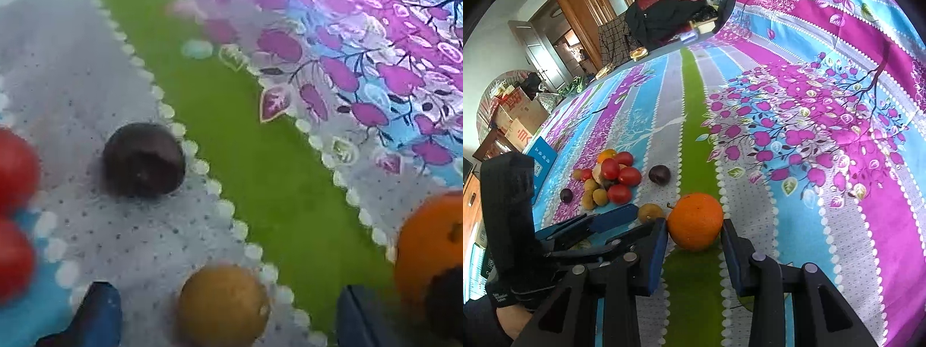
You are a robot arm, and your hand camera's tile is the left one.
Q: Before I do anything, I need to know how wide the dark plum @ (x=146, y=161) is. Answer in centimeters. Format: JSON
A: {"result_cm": 2.6}
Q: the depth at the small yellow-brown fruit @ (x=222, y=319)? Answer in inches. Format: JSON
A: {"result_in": 4.3}
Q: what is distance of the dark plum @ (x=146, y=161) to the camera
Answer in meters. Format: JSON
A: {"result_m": 0.138}
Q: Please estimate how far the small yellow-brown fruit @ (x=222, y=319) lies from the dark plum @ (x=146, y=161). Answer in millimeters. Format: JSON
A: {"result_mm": 53}
